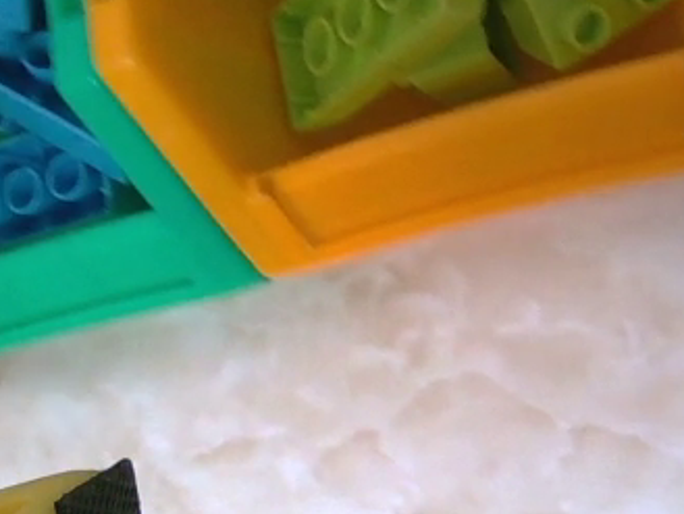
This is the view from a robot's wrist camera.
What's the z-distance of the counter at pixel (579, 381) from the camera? About 0.195 m
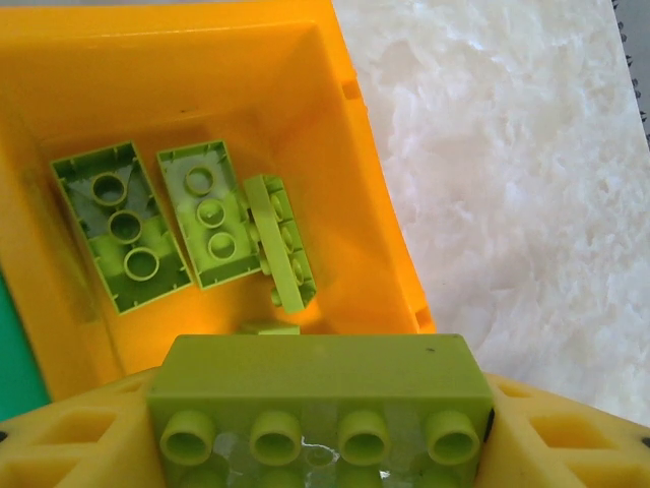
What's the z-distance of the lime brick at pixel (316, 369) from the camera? About 0.075 m
